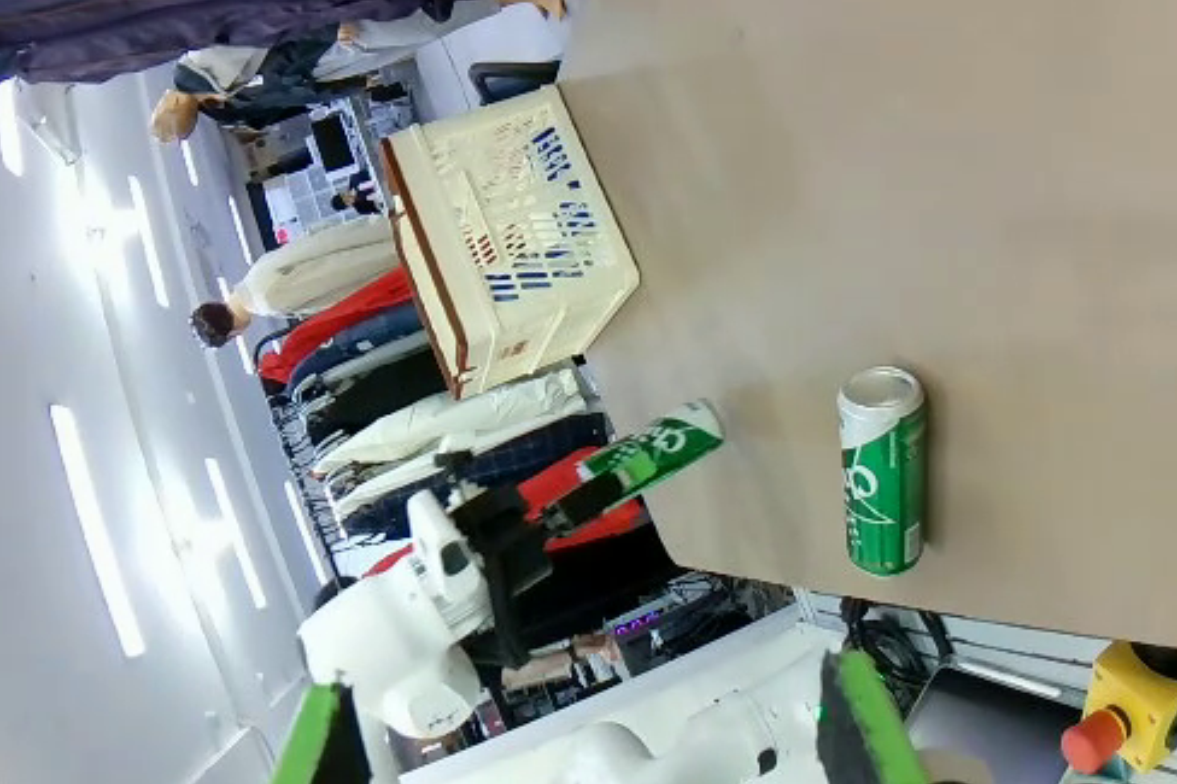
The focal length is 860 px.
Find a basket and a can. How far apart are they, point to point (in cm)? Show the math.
Basket: pixel (510, 244), depth: about 88.0 cm
Can: pixel (881, 401), depth: about 51.5 cm
Offset in the image plane: about 32.0 cm
Depth offset = 88.0 - 51.5 = 36.5 cm
Distance = sqrt(offset in the image plane^2 + depth offset^2) = sqrt(32.0^2 + 36.5^2) = 48.5 cm
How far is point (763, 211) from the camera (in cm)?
60.0
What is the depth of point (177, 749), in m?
3.206
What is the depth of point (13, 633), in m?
2.221
